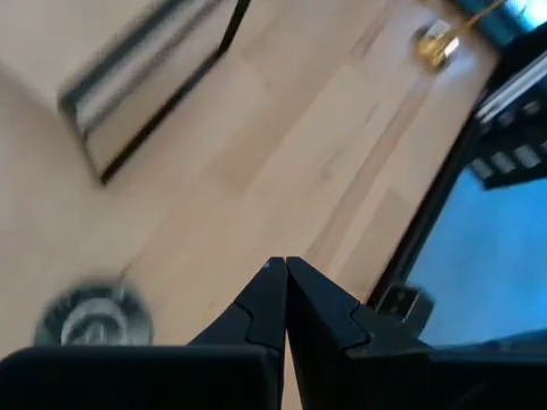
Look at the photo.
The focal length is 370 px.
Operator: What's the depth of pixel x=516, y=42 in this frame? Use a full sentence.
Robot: Measured from the camera, pixel x=516, y=42 is 56.1 cm away.
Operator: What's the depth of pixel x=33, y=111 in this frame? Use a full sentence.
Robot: Measured from the camera, pixel x=33, y=111 is 31.7 cm away.
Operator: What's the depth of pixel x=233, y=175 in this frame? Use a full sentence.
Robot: Measured from the camera, pixel x=233, y=175 is 38.4 cm away.
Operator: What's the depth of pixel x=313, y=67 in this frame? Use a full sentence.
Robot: Measured from the camera, pixel x=313, y=67 is 44.3 cm away.
